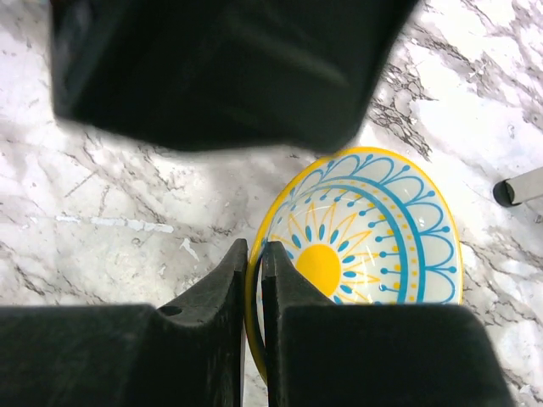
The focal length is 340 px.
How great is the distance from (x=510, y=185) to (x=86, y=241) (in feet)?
1.114

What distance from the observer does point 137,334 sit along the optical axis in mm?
33

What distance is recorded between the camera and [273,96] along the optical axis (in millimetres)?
69

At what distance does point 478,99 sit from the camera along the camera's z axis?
0.295 m

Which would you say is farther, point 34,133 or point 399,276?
point 34,133

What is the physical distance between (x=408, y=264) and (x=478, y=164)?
0.155 m

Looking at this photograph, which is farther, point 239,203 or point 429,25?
point 429,25

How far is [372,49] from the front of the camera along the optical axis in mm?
74

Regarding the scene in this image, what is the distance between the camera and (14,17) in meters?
0.288

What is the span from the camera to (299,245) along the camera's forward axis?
181 mm

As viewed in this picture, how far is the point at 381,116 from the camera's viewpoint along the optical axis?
0.939 feet

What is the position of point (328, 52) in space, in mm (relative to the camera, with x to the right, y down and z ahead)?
(11, -31, 68)

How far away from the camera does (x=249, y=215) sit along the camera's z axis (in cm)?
26.3

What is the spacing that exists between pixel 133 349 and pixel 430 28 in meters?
0.365

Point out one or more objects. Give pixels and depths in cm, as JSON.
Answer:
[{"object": "cream bowl", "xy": [373, 246], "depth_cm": 19.0}]

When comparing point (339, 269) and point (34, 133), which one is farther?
point (34, 133)

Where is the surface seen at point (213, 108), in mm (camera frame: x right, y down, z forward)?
(-11, -18, 62)

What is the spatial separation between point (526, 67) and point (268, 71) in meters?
0.351
